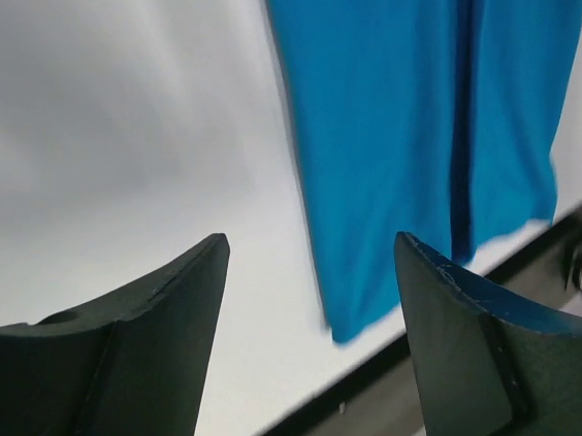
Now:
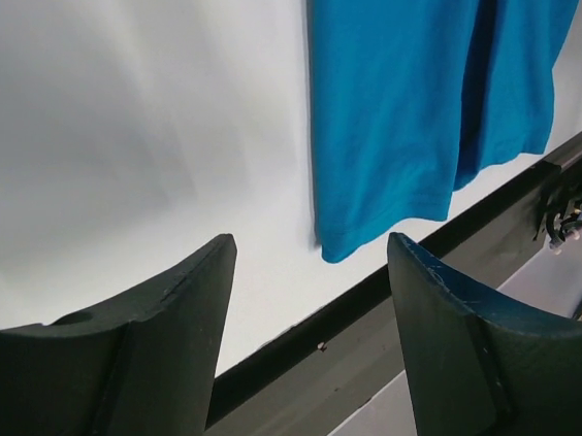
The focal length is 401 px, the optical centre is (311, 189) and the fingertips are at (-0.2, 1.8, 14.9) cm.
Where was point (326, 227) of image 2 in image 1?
[333, 316]
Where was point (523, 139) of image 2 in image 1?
[530, 207]
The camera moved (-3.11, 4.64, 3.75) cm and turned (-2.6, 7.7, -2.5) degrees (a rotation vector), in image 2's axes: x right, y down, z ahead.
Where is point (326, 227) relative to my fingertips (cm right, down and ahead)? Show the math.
Match in image 1: (333, 316)
Lens distortion: small
With the camera's turn undone = (333, 316) rotated by (2.6, -7.7, 2.5) degrees = (274, 296)
Parallax in y = 296 - 227 = 69 px
Pixels from centre = 296 - 189 = 107 px
Depth = (focal length * move down - pixels from centre * move ahead) / parallax = (401 * 4.64 - 107 * 3.75) / 69 = (1860.64 - 401.25) / 69 = 1459.39 / 69 = 21.2 cm
Right of the camera = (x - centre x) * depth / focal length = (326 - 311) * 21.2 / 401 = 0.8 cm
Down from the camera = (y - centre y) * depth / focal length = (227 - 189) * 21.2 / 401 = 2.0 cm
From the fingertips = (right, down, depth) - fingertips = (0.8, 2.0, 21.2) - (-0.2, 1.8, 14.9) = (1.0, 0.2, 6.3) cm
Between the fingers? no
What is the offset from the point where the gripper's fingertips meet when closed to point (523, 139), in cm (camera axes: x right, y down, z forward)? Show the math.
Match in image 1: (530, 207)
Lens distortion: small
With the camera's turn undone = (530, 207) rotated by (2.6, -7.7, 2.5) degrees = (464, 196)
Parallax in x = 464 - 523 = -59 px
Pixels from centre = 464 - 311 = 153 px
Depth = (focal length * move right - pixels from centre * move ahead) / parallax = (401 * (-3.11) - 153 * 3.75) / (-59) = (-1247.11 - 573.75) / (-59) = -1820.86 / (-59) = 30.9 cm
Right of the camera ≈ 16.6 cm
Down from the camera ≈ -3.8 cm
From the fingertips = (right, down, depth) - fingertips = (16.6, -3.8, 30.9) - (-0.2, 1.8, 14.9) = (16.8, -5.6, 16.0) cm
Between the fingers? no
